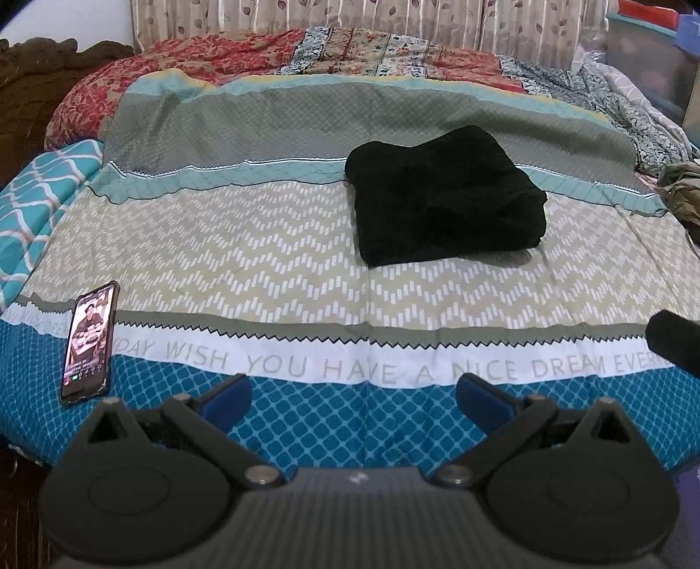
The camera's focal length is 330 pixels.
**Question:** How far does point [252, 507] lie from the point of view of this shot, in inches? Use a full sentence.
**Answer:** Point [252, 507] lies at roughly 1.9 in from the camera.

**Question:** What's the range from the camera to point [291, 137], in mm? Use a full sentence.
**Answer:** Point [291, 137] appears at a camera distance of 583 mm.

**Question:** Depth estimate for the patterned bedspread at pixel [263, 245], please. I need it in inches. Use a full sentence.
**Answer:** Relative to the camera, the patterned bedspread at pixel [263, 245] sits at a depth of 14.5 in.

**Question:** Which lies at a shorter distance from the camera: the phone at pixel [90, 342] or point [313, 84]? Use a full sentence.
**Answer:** Of the two, the phone at pixel [90, 342] and point [313, 84], the one nearest the camera is the phone at pixel [90, 342].

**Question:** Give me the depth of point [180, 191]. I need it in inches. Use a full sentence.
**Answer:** The range from the camera to point [180, 191] is 19.2 in.

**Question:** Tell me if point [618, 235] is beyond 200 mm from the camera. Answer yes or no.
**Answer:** Yes.

